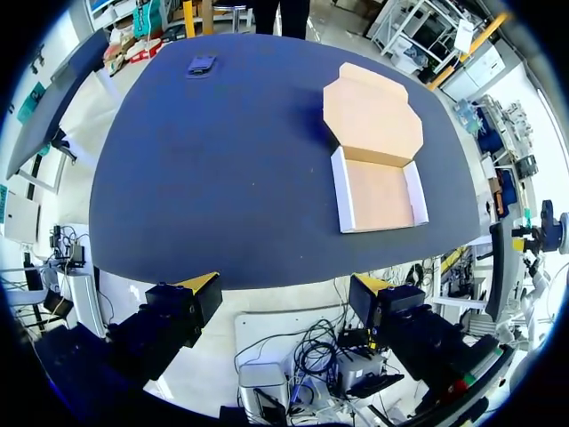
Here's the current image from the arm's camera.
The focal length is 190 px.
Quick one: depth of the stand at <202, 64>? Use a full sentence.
The stand at <202, 64> lies at roughly 31.9 cm from the camera.

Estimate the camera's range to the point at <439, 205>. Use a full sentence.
The point at <439, 205> has a depth from the camera of 37.6 cm.

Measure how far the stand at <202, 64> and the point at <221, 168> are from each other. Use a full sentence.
From the stand at <202, 64> to the point at <221, 168> it is 29.9 cm.

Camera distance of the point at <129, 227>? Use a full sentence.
The estimated depth of the point at <129, 227> from the camera is 23.6 cm.

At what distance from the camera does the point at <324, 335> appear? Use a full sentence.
The z-distance from the camera to the point at <324, 335> is 85.6 cm.

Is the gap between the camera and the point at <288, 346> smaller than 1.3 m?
Yes.

